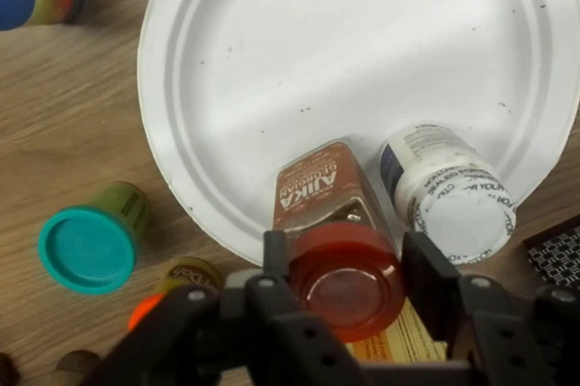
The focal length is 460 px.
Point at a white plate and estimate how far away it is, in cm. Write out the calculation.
Position in the image: (300, 56)
Opposite edges: (142, 115), (574, 115)
Apparent span = 574 − 142 = 432 px
Physical span ≈ 21.8 cm
Depth = focal length × physical span ÷ apparent span = 460 × 21.8 ÷ 432 = 23.2 cm
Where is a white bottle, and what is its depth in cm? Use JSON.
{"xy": [449, 196], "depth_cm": 17.7}
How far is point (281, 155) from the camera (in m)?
0.267
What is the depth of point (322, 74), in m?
0.247
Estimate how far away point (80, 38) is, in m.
0.248
